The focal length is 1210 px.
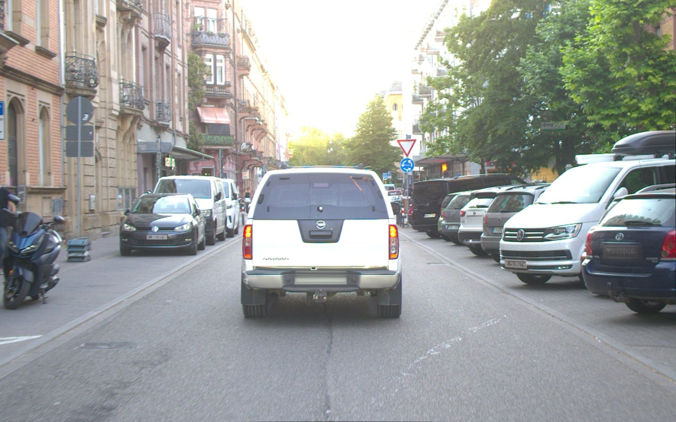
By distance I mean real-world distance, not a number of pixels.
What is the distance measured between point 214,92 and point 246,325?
65.2 meters

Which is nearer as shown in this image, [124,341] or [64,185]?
[124,341]

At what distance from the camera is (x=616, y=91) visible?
3666cm

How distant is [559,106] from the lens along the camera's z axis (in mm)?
43432

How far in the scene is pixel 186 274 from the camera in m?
21.5

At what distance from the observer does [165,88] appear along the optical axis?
48.7 meters

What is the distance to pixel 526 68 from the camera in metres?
46.9

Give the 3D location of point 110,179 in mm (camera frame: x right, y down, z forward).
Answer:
(-7196, -877, 38588)

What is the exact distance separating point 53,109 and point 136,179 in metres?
12.4

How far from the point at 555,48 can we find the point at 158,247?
24319 mm

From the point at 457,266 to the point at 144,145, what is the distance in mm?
22314

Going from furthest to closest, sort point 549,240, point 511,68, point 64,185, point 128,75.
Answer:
1. point 511,68
2. point 128,75
3. point 64,185
4. point 549,240

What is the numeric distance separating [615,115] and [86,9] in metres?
16.1

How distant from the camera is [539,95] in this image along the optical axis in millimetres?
49022

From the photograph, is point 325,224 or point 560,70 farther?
point 560,70

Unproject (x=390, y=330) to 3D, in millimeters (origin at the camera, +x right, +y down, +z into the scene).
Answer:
(600, 1332, 13089)

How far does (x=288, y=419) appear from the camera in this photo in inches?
320

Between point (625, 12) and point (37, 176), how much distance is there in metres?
17.6

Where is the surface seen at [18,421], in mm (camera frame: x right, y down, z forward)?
(-2072, 1393, 7889)

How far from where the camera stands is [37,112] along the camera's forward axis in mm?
28386

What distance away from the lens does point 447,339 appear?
12317 millimetres

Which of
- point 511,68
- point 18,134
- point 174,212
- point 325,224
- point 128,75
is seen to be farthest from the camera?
point 511,68

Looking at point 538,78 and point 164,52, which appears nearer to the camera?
point 538,78
